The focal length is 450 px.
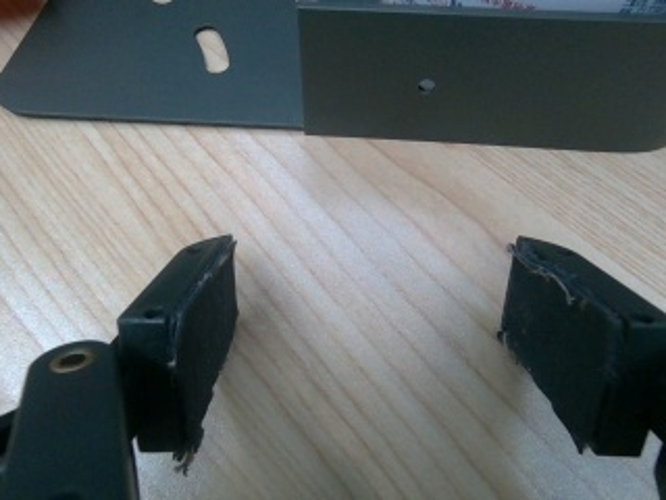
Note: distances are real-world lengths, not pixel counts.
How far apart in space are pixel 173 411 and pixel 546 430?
0.077 meters

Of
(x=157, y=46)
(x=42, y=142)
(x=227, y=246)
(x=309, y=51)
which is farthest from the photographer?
(x=157, y=46)

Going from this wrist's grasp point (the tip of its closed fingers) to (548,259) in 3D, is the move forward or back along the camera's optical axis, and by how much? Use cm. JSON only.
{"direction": "back", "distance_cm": 3.4}

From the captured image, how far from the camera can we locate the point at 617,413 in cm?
6.2

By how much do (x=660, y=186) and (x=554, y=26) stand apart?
0.060 meters

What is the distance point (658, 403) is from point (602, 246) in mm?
67

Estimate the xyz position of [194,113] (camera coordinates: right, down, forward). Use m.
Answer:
(-0.043, -0.042, 0.139)

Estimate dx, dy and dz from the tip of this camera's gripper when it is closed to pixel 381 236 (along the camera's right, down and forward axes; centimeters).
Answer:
(0.6, -1.0, 0.7)

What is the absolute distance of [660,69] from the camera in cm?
10.9

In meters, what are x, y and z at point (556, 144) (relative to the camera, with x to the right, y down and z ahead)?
(0.065, -0.031, 0.132)

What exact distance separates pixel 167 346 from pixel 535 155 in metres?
0.117

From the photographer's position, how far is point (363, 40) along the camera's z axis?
0.108 m

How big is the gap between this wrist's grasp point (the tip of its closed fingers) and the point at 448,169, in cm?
4.3

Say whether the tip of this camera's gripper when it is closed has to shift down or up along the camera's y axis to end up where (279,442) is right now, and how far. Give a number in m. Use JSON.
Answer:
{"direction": "down", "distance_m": 0.034}

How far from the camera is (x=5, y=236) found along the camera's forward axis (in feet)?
0.388

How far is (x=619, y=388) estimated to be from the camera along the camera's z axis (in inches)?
2.39

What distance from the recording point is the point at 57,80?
0.146 m

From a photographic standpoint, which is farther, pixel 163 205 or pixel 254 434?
pixel 163 205

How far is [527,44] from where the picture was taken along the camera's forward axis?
0.346 ft

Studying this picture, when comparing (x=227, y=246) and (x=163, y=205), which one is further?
(x=163, y=205)

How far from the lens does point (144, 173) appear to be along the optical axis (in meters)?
0.129

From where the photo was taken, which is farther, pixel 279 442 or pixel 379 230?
pixel 379 230

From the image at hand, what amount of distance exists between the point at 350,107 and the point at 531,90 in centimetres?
4.7

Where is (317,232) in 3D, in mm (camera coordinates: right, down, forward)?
(-4, -5, 119)

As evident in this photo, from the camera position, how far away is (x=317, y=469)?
92 millimetres

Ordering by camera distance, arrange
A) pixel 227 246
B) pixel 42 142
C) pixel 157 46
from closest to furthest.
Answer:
pixel 227 246, pixel 42 142, pixel 157 46

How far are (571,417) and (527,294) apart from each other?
2.2 centimetres
